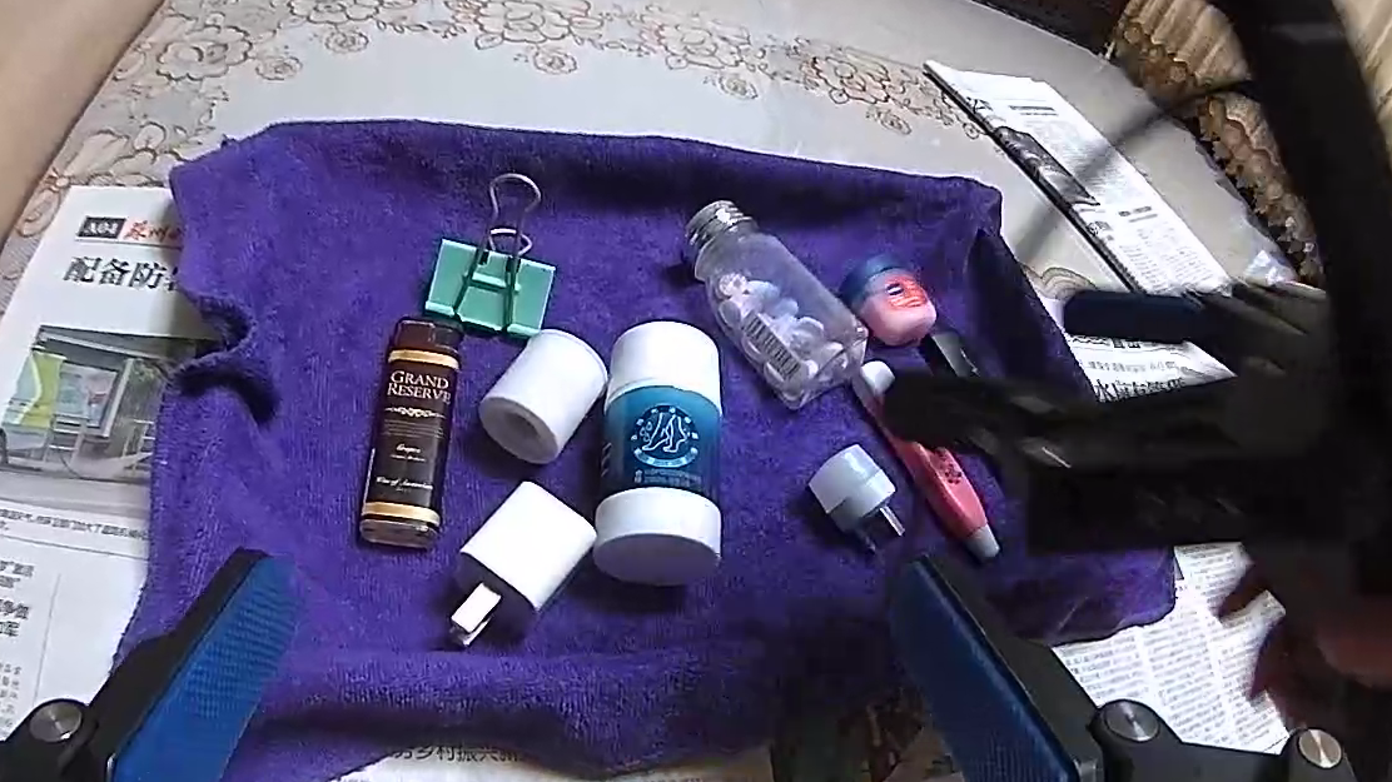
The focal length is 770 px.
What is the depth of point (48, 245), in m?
0.254
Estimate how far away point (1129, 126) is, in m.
1.878
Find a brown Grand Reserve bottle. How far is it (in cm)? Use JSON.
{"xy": [409, 434], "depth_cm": 22.6}
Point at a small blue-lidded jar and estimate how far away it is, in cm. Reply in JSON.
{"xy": [894, 297], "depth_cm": 30.6}
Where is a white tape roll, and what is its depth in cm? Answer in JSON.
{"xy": [542, 397], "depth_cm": 22.4}
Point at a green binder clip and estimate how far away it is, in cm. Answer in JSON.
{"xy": [490, 282], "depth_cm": 26.5}
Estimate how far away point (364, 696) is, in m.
0.155
